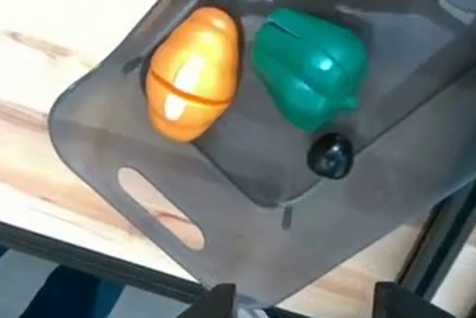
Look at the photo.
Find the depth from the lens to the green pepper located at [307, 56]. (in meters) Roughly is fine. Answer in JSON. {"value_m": 0.23}
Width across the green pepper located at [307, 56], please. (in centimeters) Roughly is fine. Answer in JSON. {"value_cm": 5}
